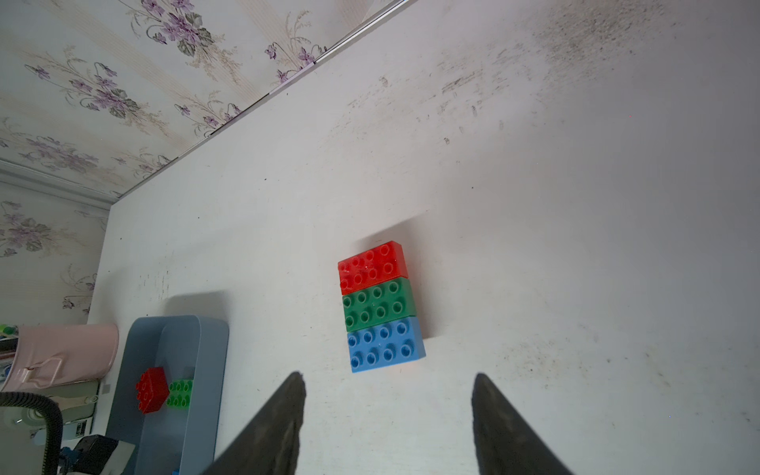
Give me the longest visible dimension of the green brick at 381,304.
6.6 centimetres
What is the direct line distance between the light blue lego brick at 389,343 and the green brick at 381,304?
3.1 centimetres
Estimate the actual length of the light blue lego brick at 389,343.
6.5 centimetres
